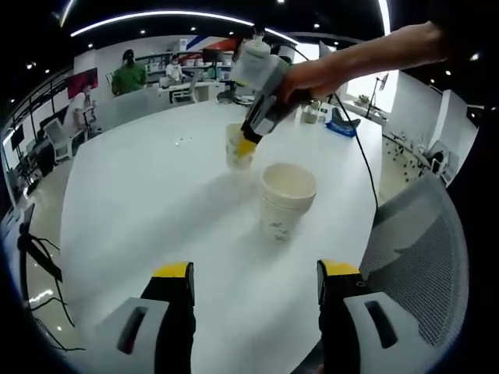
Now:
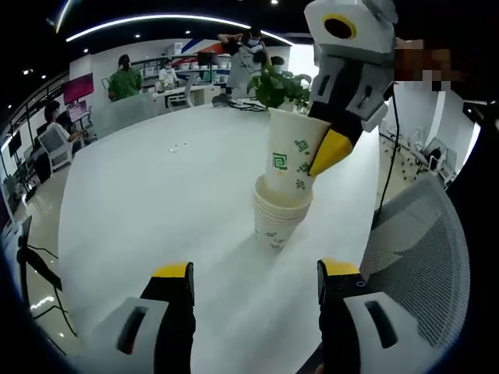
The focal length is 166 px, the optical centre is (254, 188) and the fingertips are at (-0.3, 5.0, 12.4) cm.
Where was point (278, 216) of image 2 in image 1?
[284, 205]
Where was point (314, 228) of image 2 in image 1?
[317, 223]
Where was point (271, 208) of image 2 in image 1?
[277, 198]
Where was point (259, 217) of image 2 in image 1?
[264, 208]
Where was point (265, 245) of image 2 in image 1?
[269, 236]
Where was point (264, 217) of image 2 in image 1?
[270, 207]
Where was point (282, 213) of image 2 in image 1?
[288, 203]
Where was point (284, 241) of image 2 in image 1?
[289, 233]
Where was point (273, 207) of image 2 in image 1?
[279, 197]
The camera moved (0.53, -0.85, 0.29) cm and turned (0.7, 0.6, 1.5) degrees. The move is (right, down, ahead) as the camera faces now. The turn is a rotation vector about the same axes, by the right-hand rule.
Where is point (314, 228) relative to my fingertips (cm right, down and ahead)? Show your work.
Match in image 1: (317, 223)
Lens distortion: small
Corrected for the turn = (317, 223) rotated by (-0.7, -0.6, -1.5) degrees = (316, 223)
Shift in y = 223 - 228 = -5 px, too small to triangulate
Estimated depth ~ 28.6 cm
Right of the camera ~ 11.1 cm
Down from the camera ~ 7.5 cm
Offset = (right, down, depth) - fingertips = (11.1, 7.5, 28.6) - (-0.3, 5.0, 12.4) = (11.4, 2.5, 16.2) cm
Between the fingers? no
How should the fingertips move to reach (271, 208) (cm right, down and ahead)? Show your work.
Match in image 1: (277, 198)
Lens distortion: small
Corrected for the turn = (277, 198) rotated by (-0.7, -0.6, -1.5) degrees = (276, 199)
Shift in y = 199 - 208 = -9 px, too small to triangulate
Estimated depth ~ 18.5 cm
Right of the camera = (x - centre x) * depth / focal length = (271 - 254) * 18.5 / 166 = 1.9 cm
Down from the camera = (y - centre y) * depth / focal length = (208 - 188) * 18.5 / 166 = 2.2 cm
Offset = (right, down, depth) - fingertips = (1.9, 2.2, 18.5) - (-0.3, 5.0, 12.4) = (2.2, -2.8, 6.1) cm
Between the fingers? no
